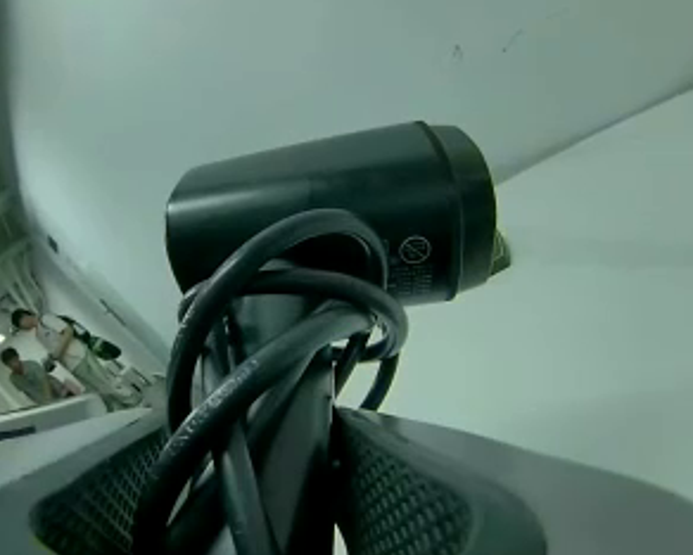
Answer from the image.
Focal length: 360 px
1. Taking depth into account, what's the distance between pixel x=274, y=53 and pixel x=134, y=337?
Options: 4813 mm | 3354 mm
3354 mm
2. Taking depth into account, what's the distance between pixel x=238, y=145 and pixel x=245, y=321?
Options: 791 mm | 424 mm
791 mm
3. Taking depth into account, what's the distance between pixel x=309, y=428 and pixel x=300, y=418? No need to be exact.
4 mm
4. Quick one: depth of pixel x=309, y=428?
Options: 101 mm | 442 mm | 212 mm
101 mm
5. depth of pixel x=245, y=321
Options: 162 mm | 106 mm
106 mm
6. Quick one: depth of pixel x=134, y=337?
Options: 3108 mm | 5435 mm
3108 mm
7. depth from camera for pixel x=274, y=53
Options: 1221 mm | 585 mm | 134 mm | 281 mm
585 mm
